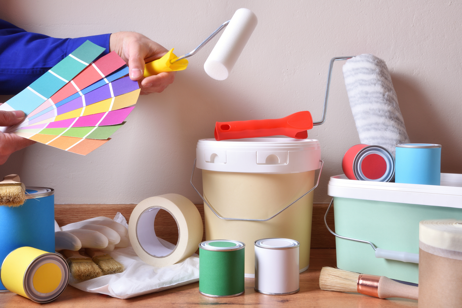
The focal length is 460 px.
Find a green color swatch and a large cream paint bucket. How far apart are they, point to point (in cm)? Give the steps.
Green color swatch: pixel (78, 131), depth: about 72.4 cm
Large cream paint bucket: pixel (259, 191), depth: about 77.9 cm
Gap across the image: about 30.2 cm
Depth gap = 77.9 - 72.4 = 5.5 cm
Total distance = sqrt(gap across the image^2 + depth gap^2) = sqrt(30.2^2 + 5.5^2) = 30.7 cm
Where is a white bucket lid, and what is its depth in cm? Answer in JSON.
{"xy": [258, 155], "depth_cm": 76.3}
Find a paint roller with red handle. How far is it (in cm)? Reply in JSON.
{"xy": [277, 125], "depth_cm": 83.3}
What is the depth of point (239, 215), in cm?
79.1
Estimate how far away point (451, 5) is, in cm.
94.6
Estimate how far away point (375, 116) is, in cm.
86.3
